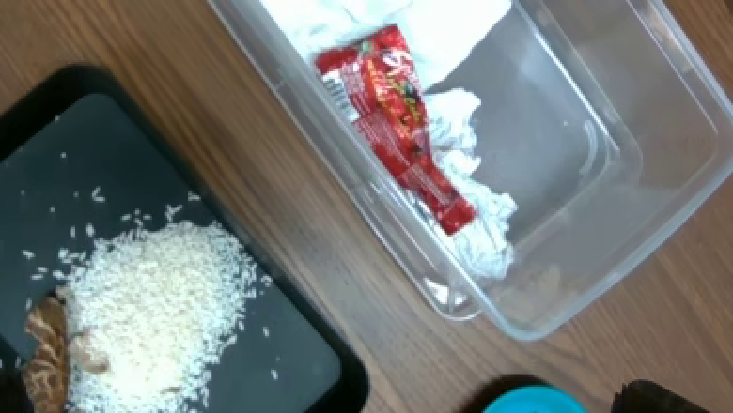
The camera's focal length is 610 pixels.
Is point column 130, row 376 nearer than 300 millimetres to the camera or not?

No

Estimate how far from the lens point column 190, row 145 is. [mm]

Approximately 389 millimetres.

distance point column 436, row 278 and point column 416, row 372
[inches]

roughly 2.6 inches

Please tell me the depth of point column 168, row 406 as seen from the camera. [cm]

Roughly 38.5 centimetres from the viewpoint.

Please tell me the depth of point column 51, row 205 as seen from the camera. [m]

Approximately 0.369 metres.

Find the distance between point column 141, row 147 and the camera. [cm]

I'd estimate 38.0 centimetres.

